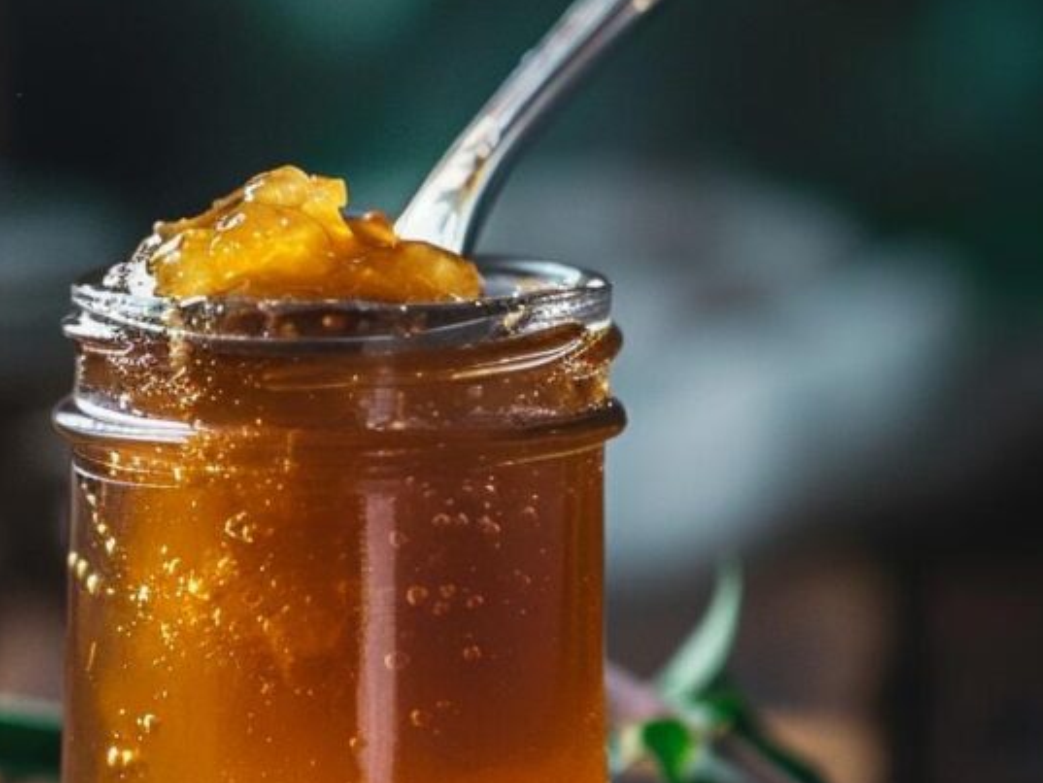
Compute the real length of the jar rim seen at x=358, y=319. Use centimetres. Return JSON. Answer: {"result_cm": 6.6}
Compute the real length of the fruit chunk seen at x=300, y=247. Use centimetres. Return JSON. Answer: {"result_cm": 4.0}
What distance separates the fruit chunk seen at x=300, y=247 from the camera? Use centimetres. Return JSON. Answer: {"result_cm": 54.3}
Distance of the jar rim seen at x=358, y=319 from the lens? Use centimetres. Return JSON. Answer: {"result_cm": 53.7}
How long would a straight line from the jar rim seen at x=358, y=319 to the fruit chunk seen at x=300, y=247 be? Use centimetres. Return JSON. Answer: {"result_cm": 1.3}
